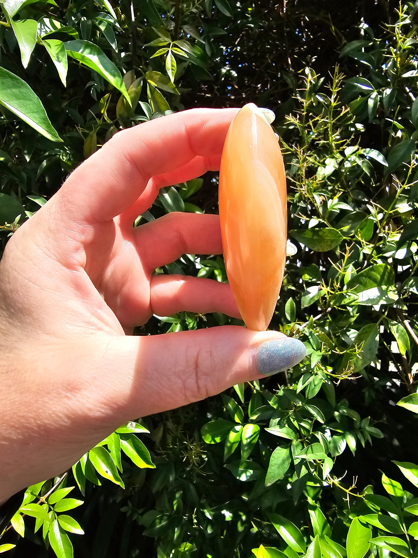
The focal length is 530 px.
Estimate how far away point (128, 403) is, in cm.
18.7
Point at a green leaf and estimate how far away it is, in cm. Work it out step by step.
Pixel: (96, 62)
Edge pixels: (67, 40), (130, 98)
Size in the image = √((130 − 67)² + (98 − 40)²) = 86 px
Real size ≈ 3.2 cm
Depth = focal length × real size ÷ size in the image = 530 × 3.2 ÷ 86 = 19.7 cm
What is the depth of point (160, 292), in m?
0.250
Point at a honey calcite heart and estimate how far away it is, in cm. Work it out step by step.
Pixel: (252, 215)
Edge pixels: (249, 105), (257, 329)
Size in the image = √((257 − 249)² + (329 − 105)²) = 224 px
Real size ≈ 8.0 cm
Depth = focal length × real size ÷ size in the image = 530 × 8.0 ÷ 224 = 18.9 cm
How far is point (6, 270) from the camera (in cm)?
19.9
